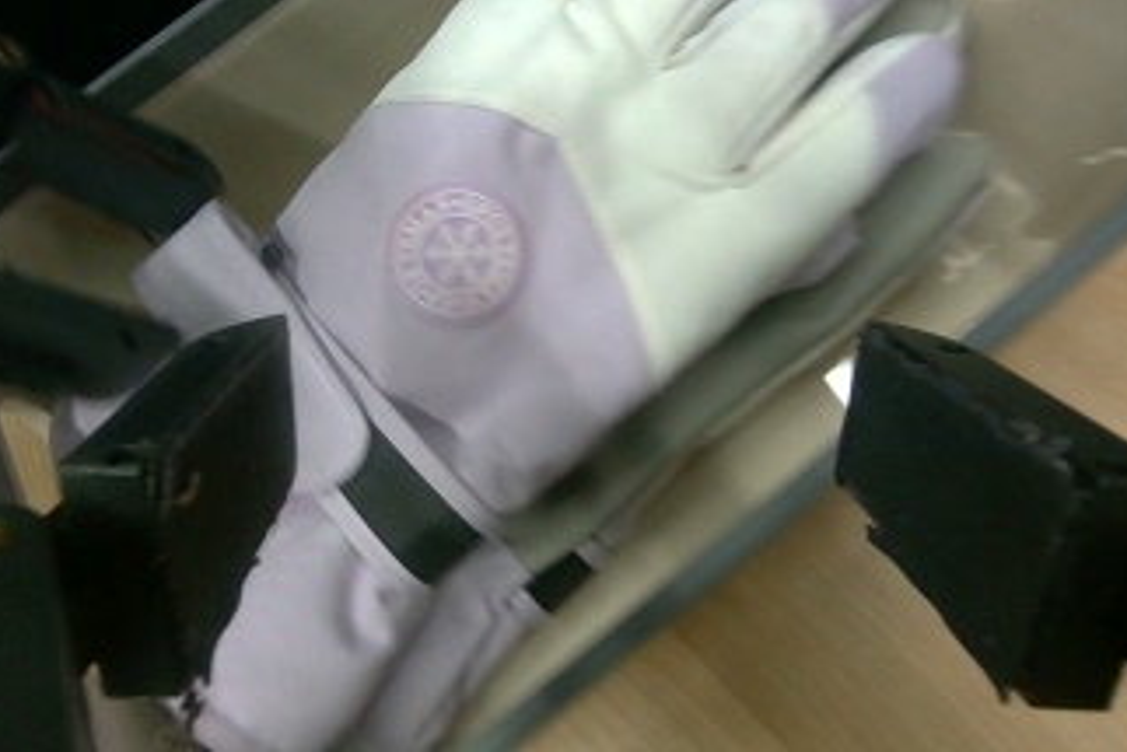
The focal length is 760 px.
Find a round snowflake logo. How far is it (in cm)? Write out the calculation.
Pixel: (460, 243)
Edge pixels: (393, 253), (523, 253)
Span in pixels = 523 − 393 = 130 px
True span ≈ 2.7 cm
Distance from the camera = focal length × true span / span in pixels = 760 × 2.7 / 130 = 15.8 cm
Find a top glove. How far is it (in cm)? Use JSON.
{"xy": [603, 166], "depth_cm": 16.1}
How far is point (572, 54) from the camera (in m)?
0.165
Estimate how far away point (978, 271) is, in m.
0.207
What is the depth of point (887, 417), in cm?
8.7
